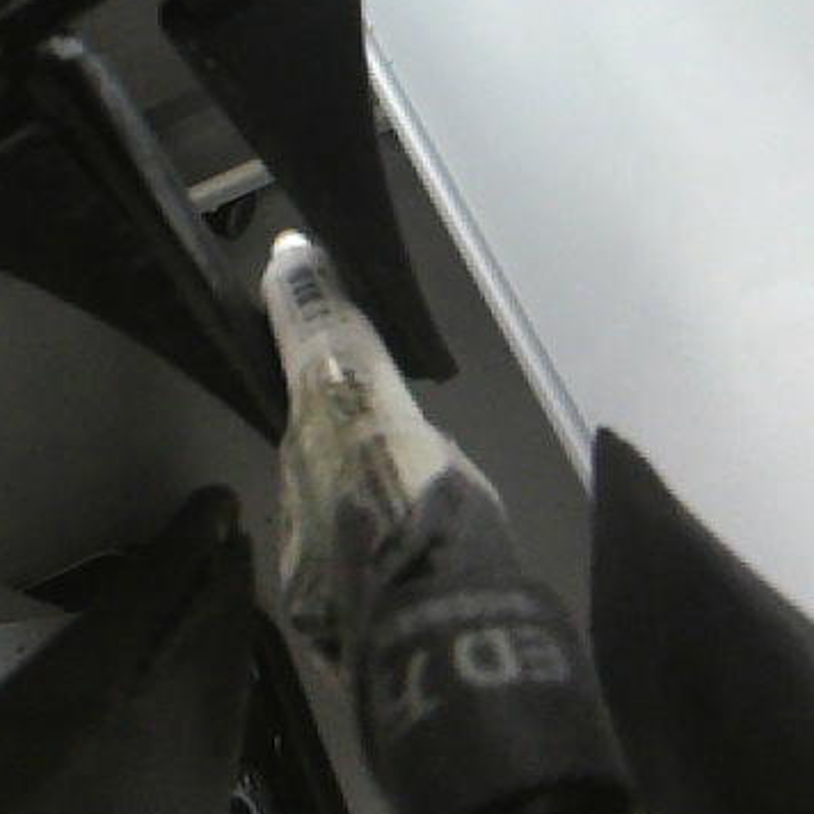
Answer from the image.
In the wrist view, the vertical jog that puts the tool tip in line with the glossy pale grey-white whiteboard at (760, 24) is 1.3 cm up.
